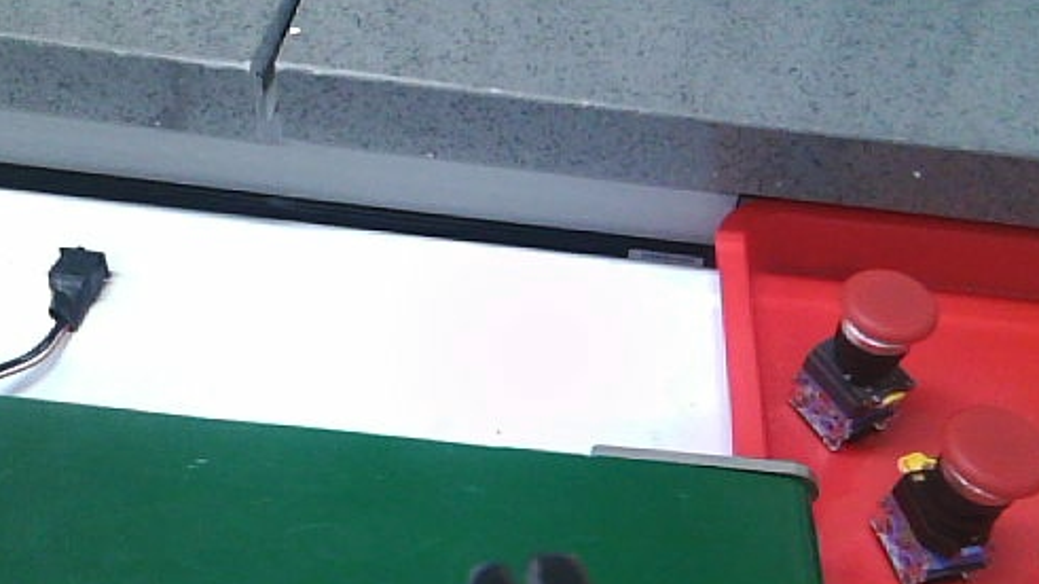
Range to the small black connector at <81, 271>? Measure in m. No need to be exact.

Roughly 0.48 meters from the viewpoint.

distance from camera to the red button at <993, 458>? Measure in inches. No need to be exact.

Roughly 14 inches from the viewpoint.

